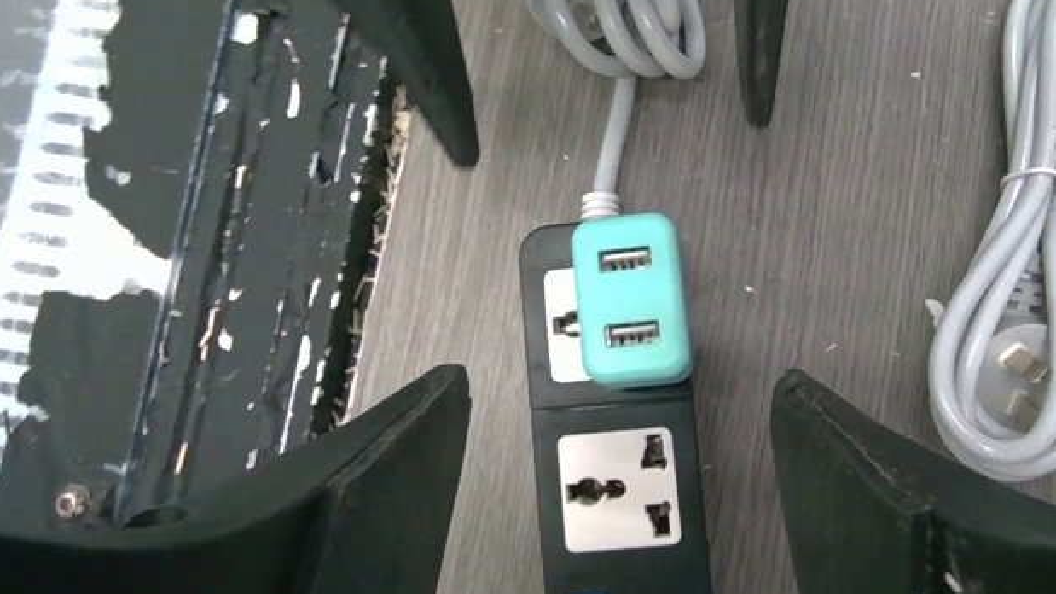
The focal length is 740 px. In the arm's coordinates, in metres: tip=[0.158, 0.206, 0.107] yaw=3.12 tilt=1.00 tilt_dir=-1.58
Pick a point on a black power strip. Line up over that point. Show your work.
Black power strip: at (615, 437)
Spot straight below the gripper: (616, 383)
Gap right in the picture ≈ -0.002 m
Gap up in the picture ≈ -0.016 m
Picture right, in the arm's axes = (cos(yaw), sin(yaw)) = (cos(3.12), sin(3.12)) = (-1.000, 0.022)
Picture up, in the arm's axes = (-sin(yaw), cos(yaw)) = (-0.022, -1.000)
Move = gap right × picture right + gap up × picture up = -0.002 × (-1.000, 0.022) + (-0.016) × (-0.022, -1.000) = (0.002, 0.016) m
New position = tip + move = (0.158, 0.206) + (0.002, 0.016) = (0.160, 0.222) m
Distance to move = √(0.002² + 0.016²) = 0.016 m
Lined up to begin with (within 0.02 m)? 0.016 < 0.02, so yes
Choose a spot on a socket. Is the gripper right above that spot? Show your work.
Socket: at (630, 519)
Spot straight below the gripper: (616, 383)
Gap right in the picture ≈ 0.003 m
Gap up in the picture ≈ -0.039 m
Picture right, in the arm's axes = (cos(yaw), sin(yaw)) = (cos(3.12), sin(3.12)) = (-1.000, 0.022)
Picture up, in the arm's axes = (-sin(yaw), cos(yaw)) = (-0.022, -1.000)
Move = gap right × picture right + gap up × picture up = 0.003 × (-1.000, 0.022) + (-0.039) × (-0.022, -1.000) = (-0.002, 0.039) m
New position = tip + move = (0.158, 0.206) + (-0.002, 0.039) = (0.156, 0.245) m
Distance to move = √((-0.002)² + 0.039²) = 0.039 m
Lined up (within 0.02 m)? 0.039 ≥ 0.02, so no
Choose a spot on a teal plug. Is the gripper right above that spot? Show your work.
Teal plug: at (625, 246)
Spot straight below the gripper: (616, 383)
Gap right in the picture ≈ 0.002 m
Gap up in the picture ≈ 0.032 m
Picture right, in the arm's axes = (cos(yaw), sin(yaw)) = (cos(3.12), sin(3.12)) = (-1.000, 0.022)
Picture up, in the arm's axes = (-sin(yaw), cos(yaw)) = (-0.022, -1.000)
Move = gap right × picture right + gap up × picture up = 0.002 × (-1.000, 0.022) + 0.032 × (-0.022, -1.000) = (-0.003, -0.032) m
New position = tip + move = (0.158, 0.206) + (-0.003, -0.032) = (0.155, 0.174) m
Distance to move = √((-0.003)² + (-0.032)²) = 0.032 m
Lined up (within 0.02 m)? 0.032 ≥ 0.02, so no
